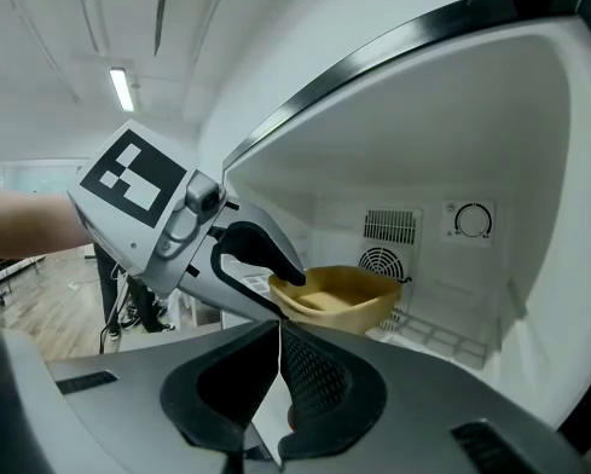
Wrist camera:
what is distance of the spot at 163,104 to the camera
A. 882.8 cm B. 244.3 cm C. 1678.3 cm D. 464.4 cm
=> B. 244.3 cm
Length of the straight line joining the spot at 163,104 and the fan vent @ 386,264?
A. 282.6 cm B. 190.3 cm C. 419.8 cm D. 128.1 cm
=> C. 419.8 cm
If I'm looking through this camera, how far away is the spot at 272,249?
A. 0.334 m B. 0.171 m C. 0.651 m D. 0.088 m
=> B. 0.171 m
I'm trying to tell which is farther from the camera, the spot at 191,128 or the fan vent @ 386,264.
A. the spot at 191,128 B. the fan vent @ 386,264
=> A. the spot at 191,128
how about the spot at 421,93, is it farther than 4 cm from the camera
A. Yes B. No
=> A. Yes
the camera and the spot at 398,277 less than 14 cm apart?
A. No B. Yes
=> A. No
